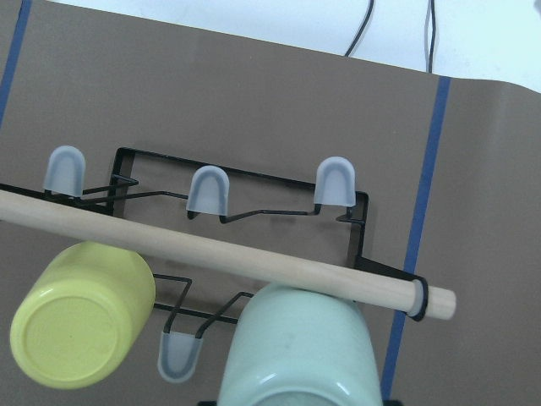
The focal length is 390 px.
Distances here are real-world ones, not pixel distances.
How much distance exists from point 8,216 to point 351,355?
0.167 metres

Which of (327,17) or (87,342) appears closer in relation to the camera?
(87,342)

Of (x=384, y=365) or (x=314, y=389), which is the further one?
(x=384, y=365)

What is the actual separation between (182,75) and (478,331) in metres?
0.353

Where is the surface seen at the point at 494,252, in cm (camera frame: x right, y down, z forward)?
(19.9, 4.3, 34.8)

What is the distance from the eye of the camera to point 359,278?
0.179m

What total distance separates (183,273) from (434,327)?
0.228m

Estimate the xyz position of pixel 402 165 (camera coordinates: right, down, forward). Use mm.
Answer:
(119, -36, 355)

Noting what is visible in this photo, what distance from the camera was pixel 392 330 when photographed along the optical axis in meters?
0.348

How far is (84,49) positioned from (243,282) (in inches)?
10.40

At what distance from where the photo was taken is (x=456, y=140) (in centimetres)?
35.4

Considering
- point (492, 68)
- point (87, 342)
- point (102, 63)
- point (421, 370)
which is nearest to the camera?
point (87, 342)

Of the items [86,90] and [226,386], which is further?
[86,90]

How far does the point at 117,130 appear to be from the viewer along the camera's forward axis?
0.365 metres

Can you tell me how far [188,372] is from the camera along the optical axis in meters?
0.201

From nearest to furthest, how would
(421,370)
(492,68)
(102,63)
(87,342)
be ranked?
(87,342)
(421,370)
(102,63)
(492,68)

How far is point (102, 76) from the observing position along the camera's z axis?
367mm

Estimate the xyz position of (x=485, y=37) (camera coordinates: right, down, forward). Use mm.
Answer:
(251, -195, 455)

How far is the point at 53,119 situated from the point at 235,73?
0.577 feet

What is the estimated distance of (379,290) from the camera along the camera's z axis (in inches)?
6.96

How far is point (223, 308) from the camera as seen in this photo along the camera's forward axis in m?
0.349

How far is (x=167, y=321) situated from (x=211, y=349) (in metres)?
0.051

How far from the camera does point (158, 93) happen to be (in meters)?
0.365
